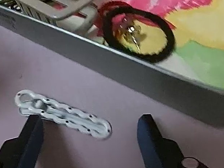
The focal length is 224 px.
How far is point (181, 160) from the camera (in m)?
0.077
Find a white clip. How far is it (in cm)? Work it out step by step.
Location: (62, 114)
Opposite edges: (59, 125), (67, 104)
Apparent span = √((67 − 59)² + (125 − 104)²) = 22 px
Real span ≈ 1.3 cm
Distance = focal length × real span / apparent span = 224 × 1.3 / 22 = 13.2 cm
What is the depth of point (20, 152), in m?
0.083
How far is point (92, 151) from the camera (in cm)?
11.6
